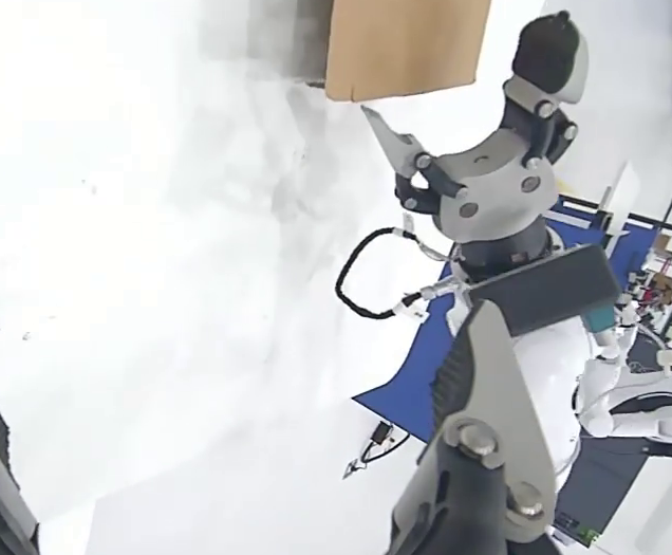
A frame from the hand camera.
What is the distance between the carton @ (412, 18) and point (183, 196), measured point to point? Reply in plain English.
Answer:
Roughly 0.178 m in a straight line.
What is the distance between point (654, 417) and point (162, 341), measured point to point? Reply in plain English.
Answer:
Roughly 2.312 m in a straight line.
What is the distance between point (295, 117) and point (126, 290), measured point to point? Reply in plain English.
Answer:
Roughly 0.180 m in a straight line.
